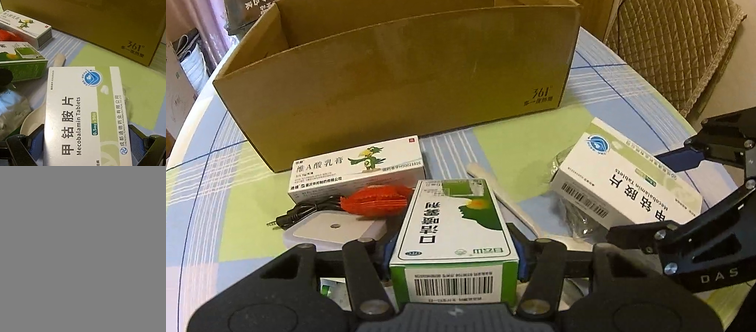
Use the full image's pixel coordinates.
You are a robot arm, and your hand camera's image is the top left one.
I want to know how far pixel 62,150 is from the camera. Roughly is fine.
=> The camera is separated from pixel 62,150 by 12 cm.
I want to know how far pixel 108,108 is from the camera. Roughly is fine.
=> The camera is separated from pixel 108,108 by 14 cm.
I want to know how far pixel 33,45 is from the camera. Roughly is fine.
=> The camera is separated from pixel 33,45 by 28 cm.
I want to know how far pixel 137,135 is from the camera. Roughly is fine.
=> The camera is separated from pixel 137,135 by 11 cm.
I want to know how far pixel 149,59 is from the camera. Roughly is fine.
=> The camera is separated from pixel 149,59 by 25 cm.
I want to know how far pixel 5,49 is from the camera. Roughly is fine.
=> The camera is separated from pixel 5,49 by 20 cm.
